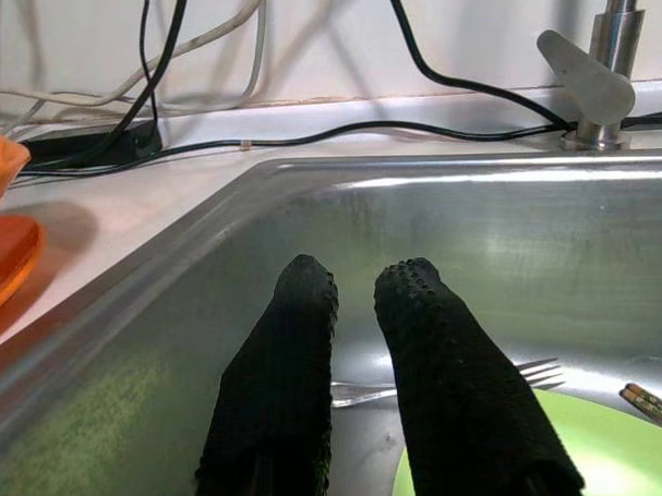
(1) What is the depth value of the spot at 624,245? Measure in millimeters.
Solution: 294 millimetres.
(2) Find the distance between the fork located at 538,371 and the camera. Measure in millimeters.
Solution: 342 millimetres.
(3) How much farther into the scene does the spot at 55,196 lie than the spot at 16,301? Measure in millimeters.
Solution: 154 millimetres.
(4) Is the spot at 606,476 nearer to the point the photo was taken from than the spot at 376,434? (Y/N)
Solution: Y.
